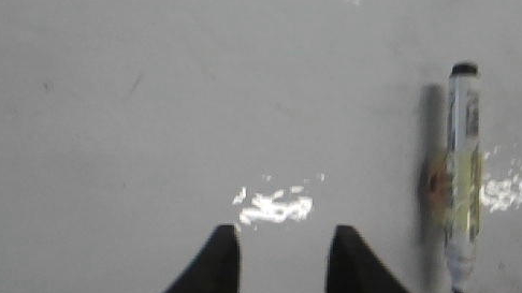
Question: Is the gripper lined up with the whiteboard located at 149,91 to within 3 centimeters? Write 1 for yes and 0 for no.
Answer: 0

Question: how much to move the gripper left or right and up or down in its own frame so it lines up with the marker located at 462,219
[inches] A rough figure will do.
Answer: right: 4 inches; down: 3 inches

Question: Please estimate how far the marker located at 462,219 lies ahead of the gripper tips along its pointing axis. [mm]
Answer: 139 millimeters

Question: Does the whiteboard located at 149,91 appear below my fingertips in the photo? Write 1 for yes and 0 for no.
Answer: 0

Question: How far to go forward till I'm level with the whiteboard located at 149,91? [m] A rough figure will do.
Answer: 0.13 meters

